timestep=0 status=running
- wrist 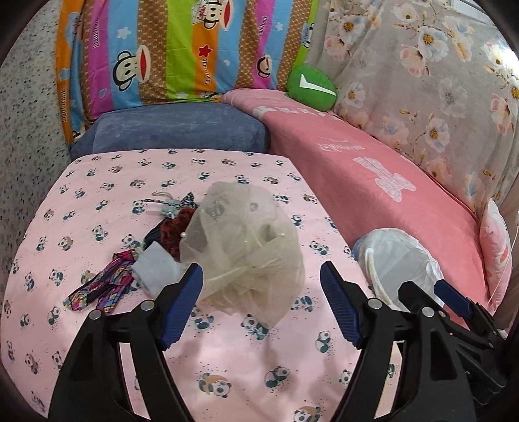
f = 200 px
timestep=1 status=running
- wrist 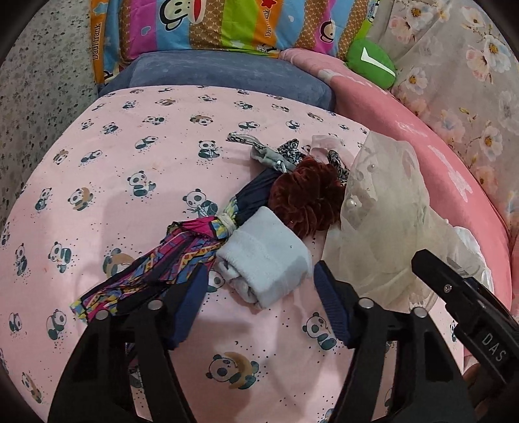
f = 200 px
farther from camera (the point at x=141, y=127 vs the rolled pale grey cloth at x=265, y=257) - the point at x=141, y=127
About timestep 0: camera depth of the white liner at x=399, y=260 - 0.428 meters
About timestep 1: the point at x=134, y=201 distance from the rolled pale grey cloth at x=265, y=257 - 0.134 meters
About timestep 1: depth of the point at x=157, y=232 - 0.153 meters
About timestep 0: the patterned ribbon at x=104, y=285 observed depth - 0.186 meters
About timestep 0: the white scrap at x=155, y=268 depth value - 0.209 meters
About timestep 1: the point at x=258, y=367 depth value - 0.110 meters
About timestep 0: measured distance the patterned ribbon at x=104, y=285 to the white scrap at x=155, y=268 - 0.086 meters
